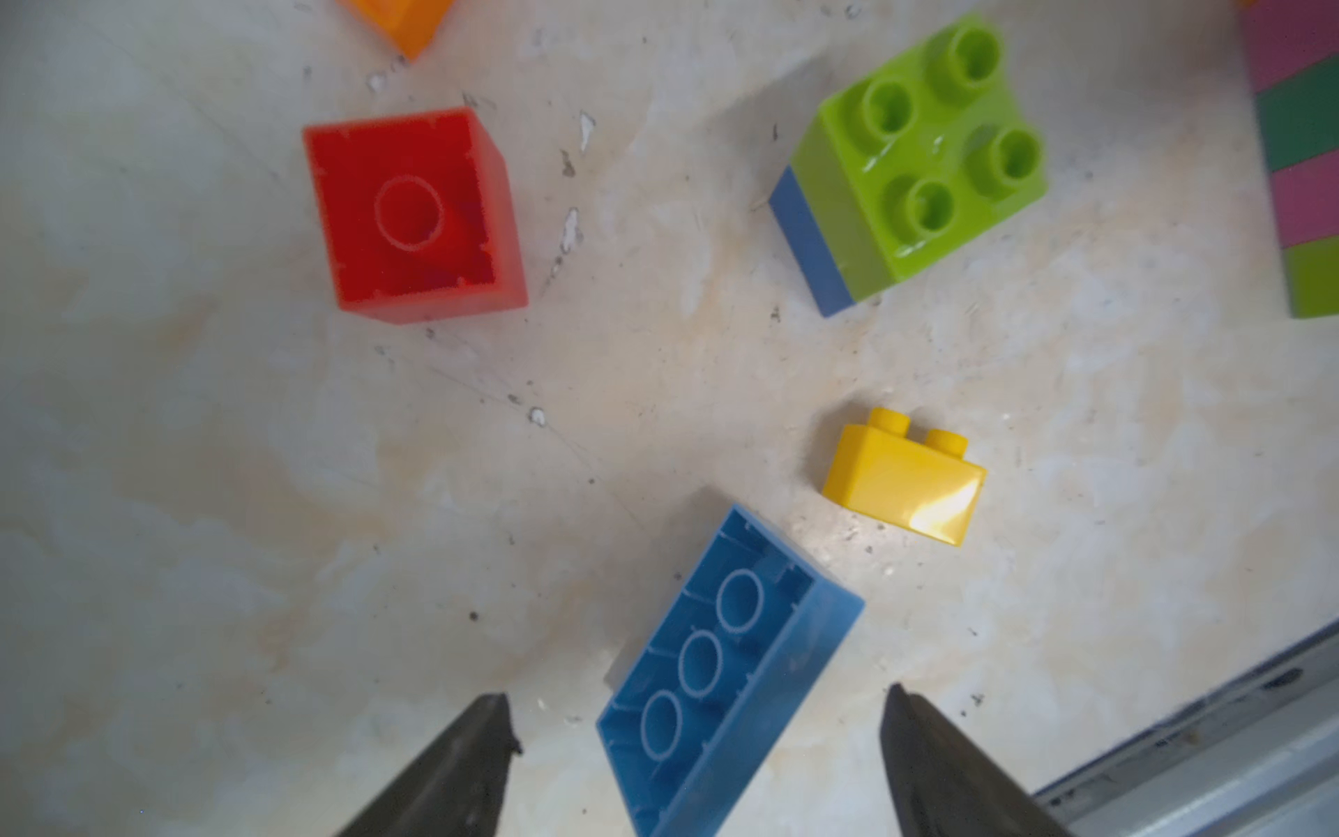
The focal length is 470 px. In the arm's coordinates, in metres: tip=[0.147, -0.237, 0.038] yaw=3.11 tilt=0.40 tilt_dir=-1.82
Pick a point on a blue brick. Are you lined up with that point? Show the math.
Blue brick: pixel (729, 665)
Where the gripper would land: (683, 691)
Offset right in the picture ~ 0.010 m
Offset up in the picture ~ 0.006 m
Picture right, in the arm's axes = (cos(yaw), sin(yaw)) = (cos(3.11), sin(3.11)) = (-1.000, 0.032)
Picture up, in the arm's axes = (-sin(yaw), cos(yaw)) = (-0.032, -1.000)
Move = offset right * picture right + offset up * picture up = 0.010 * (-1.000, 0.032) + 0.006 * (-0.032, -1.000) = (-0.010, -0.006) m
Target = tip + move = (0.147, -0.237) + (-0.010, -0.006) = (0.137, -0.243) m
Distance to move = sqrt((-0.010)**2 + (-0.006)**2) = 0.012 m
Lined up (within 0.02 m)? 0.012 < 0.02, so yes
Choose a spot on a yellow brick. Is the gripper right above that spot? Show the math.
Yellow brick: pixel (905, 479)
Where the gripper would land: (683, 691)
Offset right in the picture ~ 0.051 m
Offset up in the picture ~ 0.042 m
Picture right, in the arm's axes = (cos(yaw), sin(yaw)) = (cos(3.11), sin(3.11)) = (-1.000, 0.032)
Picture up, in the arm's axes = (-sin(yaw), cos(yaw)) = (-0.032, -1.000)
Move = offset right * picture right + offset up * picture up = 0.051 * (-1.000, 0.032) + 0.042 * (-0.032, -1.000) = (-0.052, -0.040) m
Target = tip + move = (0.147, -0.237) + (-0.052, -0.040) = (0.095, -0.277) m
Distance to move = sqrt((-0.052)**2 + (-0.040)**2) = 0.066 m
Lined up (within 0.02 m)? 0.066 >= 0.02, so no
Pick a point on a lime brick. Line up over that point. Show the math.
Lime brick: pixel (928, 152)
Where the gripper would land: (683, 691)
Offset right in the picture ~ 0.039 m
Offset up in the picture ~ 0.096 m
Picture right, in the arm's axes = (cos(yaw), sin(yaw)) = (cos(3.11), sin(3.11)) = (-1.000, 0.032)
Picture up, in the arm's axes = (-sin(yaw), cos(yaw)) = (-0.032, -1.000)
Move = offset right * picture right + offset up * picture up = 0.039 * (-1.000, 0.032) + 0.096 * (-0.032, -1.000) = (-0.042, -0.095) m
Target = tip + move = (0.147, -0.237) + (-0.042, -0.095) = (0.105, -0.332) m
Distance to move = sqrt((-0.042)**2 + (-0.095)**2) = 0.104 m
Lined up before the move (within 0.02 m)? 0.104 >= 0.02, so no
